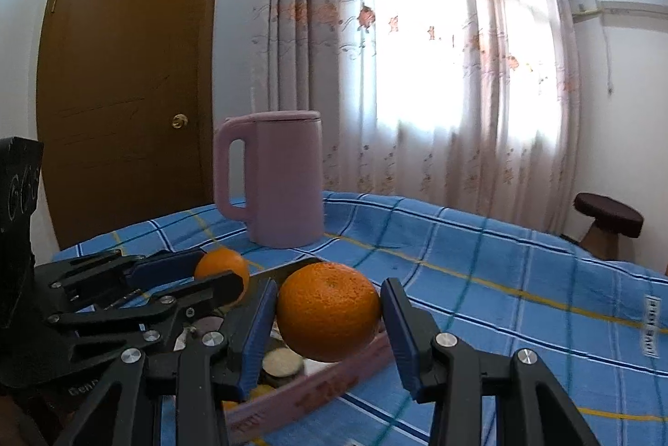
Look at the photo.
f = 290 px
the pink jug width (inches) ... 6.8
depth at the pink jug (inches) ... 16.8
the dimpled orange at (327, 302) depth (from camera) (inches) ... 4.2
